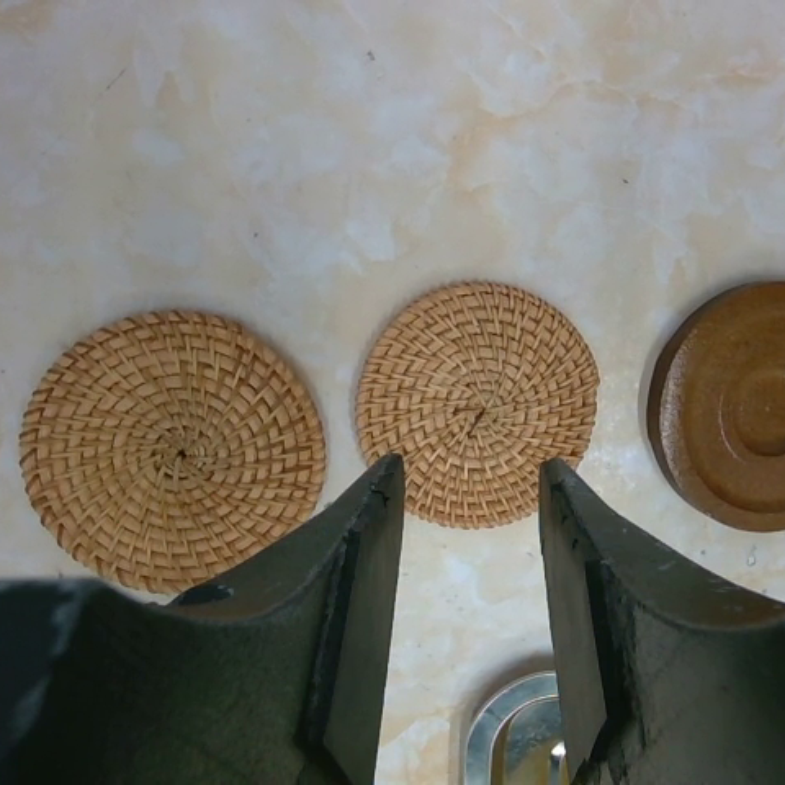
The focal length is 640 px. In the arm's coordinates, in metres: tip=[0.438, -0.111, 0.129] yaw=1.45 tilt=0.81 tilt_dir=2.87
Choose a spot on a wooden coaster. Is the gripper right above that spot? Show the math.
Wooden coaster: at (771, 383)
Spot straight below the gripper: (434, 422)
Error right in the image ~ 0.147 m
Error up in the image ~ 0.013 m
Image right, in the arm's axes = (cos(yaw), sin(yaw)) = (cos(1.45), sin(1.45)) = (0.121, 0.993)
Image up, in the arm's axes = (-sin(yaw), cos(yaw)) = (-0.993, 0.121)
Move = error right * image right + error up * image up = 0.147 * (0.121, 0.993) + 0.013 * (-0.993, 0.121) = (0.005, 0.148) m
Target = tip + move = (0.438, -0.111) + (0.005, 0.148) = (0.443, 0.037) m
Length of the move = sqrt(0.005**2 + 0.148**2) = 0.148 m
Lined up (within 0.02 m)? 0.148 >= 0.02, so no
